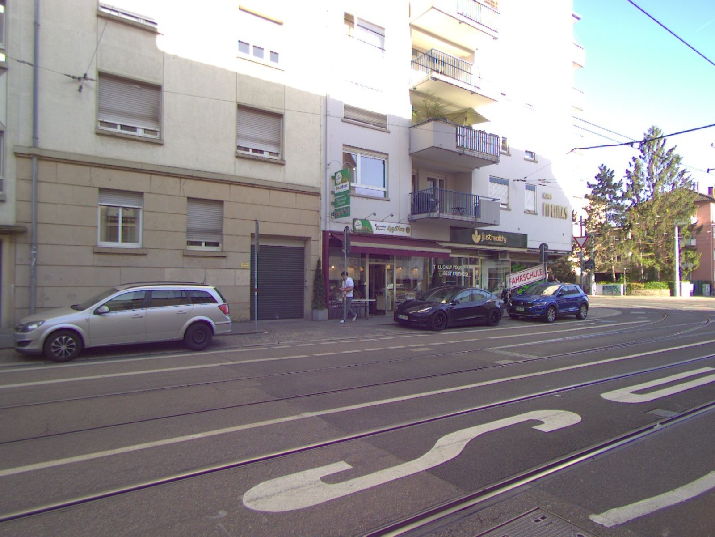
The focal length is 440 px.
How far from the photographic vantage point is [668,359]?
864 centimetres

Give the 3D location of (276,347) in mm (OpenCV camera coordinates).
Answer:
(-1888, 1755, 10093)

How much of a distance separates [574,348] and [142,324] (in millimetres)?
9503

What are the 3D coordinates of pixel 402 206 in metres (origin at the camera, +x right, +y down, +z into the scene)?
(1.95, -2.57, 19.13)

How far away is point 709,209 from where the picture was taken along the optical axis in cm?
6069

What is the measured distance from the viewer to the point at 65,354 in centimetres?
852

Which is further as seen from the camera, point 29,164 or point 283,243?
point 283,243

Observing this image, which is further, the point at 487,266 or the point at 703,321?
the point at 487,266

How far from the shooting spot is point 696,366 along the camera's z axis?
782cm

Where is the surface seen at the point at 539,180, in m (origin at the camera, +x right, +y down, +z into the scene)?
(10.20, -4.74, 25.21)

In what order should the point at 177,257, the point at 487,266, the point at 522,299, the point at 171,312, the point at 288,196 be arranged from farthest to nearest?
the point at 487,266
the point at 522,299
the point at 288,196
the point at 177,257
the point at 171,312

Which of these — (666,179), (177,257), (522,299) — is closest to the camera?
(177,257)

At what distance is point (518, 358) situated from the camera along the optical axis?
855cm

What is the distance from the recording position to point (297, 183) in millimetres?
15980

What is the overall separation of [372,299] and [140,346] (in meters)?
11.6

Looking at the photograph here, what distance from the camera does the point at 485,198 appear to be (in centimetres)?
2014

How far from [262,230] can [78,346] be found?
7.09 meters

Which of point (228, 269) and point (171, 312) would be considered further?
point (228, 269)

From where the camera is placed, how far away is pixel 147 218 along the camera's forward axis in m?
13.1

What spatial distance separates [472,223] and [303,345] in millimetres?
13722

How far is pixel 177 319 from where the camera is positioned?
9.86 meters

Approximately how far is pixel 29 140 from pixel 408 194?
15.2m

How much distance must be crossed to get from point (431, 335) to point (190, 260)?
308 inches
